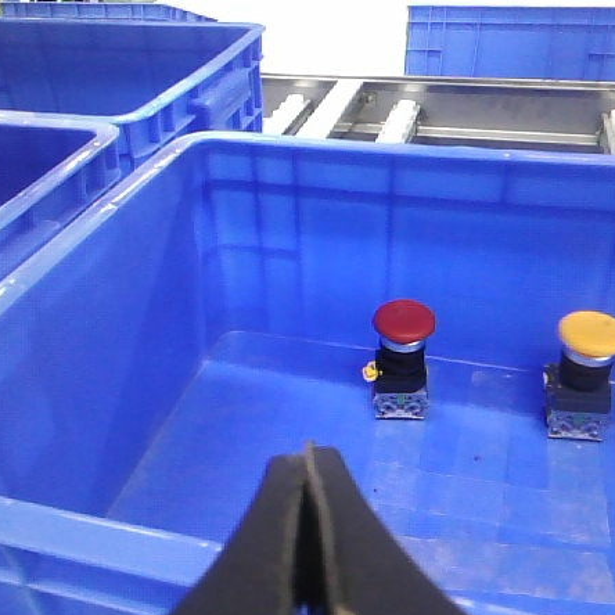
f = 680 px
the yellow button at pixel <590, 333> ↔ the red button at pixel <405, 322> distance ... 4.0 inches
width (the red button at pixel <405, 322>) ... 1.4 inches
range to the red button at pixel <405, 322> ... 15.8 inches
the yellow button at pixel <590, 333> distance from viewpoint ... 15.0 inches
